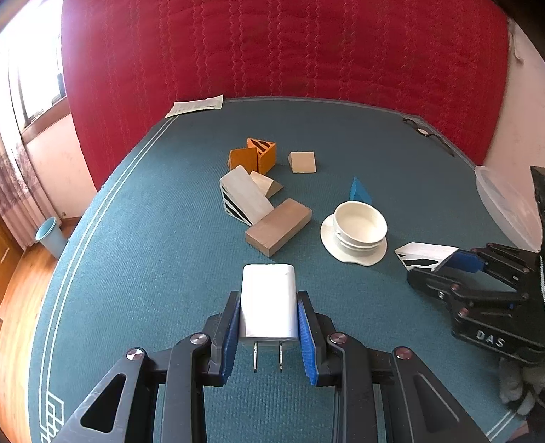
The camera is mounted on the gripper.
Q1. Is the spot at (189, 85) nearer the camera than the spot at (134, 155), or is it the reverse?
A: the spot at (189, 85) B: the spot at (134, 155)
A1. B

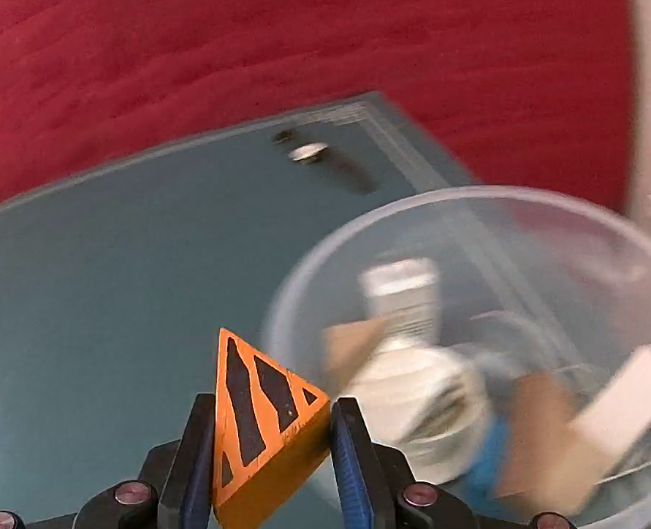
Q2. Is the spot at (54, 116) nearer the camera than the spot at (405, 422), or is it the reverse?
A: the spot at (405, 422) B: the spot at (54, 116)
A2. A

